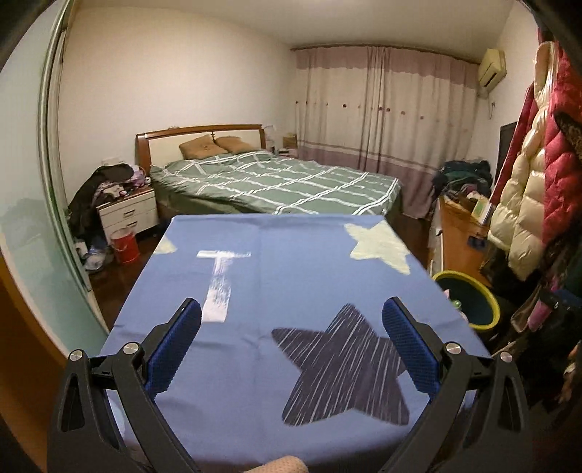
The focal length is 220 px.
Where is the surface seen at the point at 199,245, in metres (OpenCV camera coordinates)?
(-0.212, 0.014, 0.500)

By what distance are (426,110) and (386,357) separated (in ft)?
10.683

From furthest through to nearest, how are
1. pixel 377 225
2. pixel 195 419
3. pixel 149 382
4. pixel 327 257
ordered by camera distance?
pixel 377 225
pixel 327 257
pixel 195 419
pixel 149 382

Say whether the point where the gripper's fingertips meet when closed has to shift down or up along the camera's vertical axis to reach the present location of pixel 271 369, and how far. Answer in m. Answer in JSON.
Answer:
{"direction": "down", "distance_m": 0.129}

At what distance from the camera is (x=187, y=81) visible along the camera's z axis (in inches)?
76.12

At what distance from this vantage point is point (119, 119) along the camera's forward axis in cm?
151.1

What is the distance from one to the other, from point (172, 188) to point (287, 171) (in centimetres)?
108.7

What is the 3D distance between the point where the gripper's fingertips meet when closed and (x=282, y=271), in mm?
310

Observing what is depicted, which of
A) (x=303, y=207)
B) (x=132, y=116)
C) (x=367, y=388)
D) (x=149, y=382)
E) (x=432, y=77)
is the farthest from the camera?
(x=432, y=77)

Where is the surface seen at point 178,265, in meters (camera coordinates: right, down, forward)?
(-0.232, 0.054, 0.427)

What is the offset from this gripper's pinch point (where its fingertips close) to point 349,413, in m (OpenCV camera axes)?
(0.071, 0.166, 0.065)

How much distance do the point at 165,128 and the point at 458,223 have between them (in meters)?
2.887

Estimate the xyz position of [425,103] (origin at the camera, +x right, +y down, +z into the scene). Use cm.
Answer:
(185.3, -186.2, 220.4)

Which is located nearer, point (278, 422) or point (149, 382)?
point (149, 382)

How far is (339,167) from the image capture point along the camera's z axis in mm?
2445

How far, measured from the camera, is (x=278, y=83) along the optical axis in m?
3.038

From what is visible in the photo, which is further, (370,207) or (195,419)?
(370,207)

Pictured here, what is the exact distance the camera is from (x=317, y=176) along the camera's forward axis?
1984 mm

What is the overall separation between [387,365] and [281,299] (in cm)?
20.2

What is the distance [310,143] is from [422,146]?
1.771 meters

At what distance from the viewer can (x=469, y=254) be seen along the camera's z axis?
87.0cm

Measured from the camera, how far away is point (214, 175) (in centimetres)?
189.7

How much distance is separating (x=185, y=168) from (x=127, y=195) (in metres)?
0.625

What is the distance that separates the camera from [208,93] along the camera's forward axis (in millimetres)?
2237

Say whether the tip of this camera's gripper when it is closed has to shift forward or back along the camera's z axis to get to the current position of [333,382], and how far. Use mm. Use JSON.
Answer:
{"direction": "forward", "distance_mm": 104}

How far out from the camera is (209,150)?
2.272 meters

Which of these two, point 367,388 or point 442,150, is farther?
point 442,150
